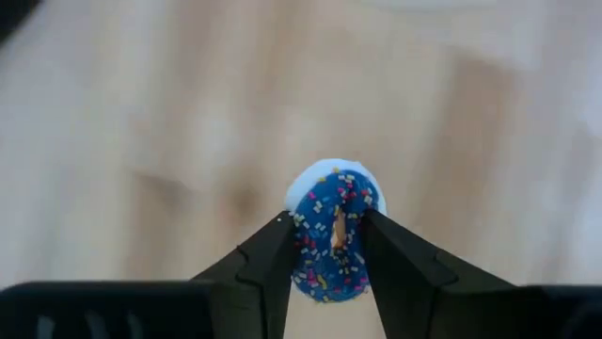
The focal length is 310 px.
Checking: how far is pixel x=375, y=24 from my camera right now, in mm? approx. 165 millimetres
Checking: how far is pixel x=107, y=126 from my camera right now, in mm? approx. 170 millimetres
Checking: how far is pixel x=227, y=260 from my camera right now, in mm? approx. 68 millimetres
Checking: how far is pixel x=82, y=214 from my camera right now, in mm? approx. 176 millimetres
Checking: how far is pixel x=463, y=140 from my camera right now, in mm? approx. 173 millimetres
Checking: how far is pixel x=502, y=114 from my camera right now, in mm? approx. 171 millimetres
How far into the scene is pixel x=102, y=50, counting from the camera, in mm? approx. 165 millimetres
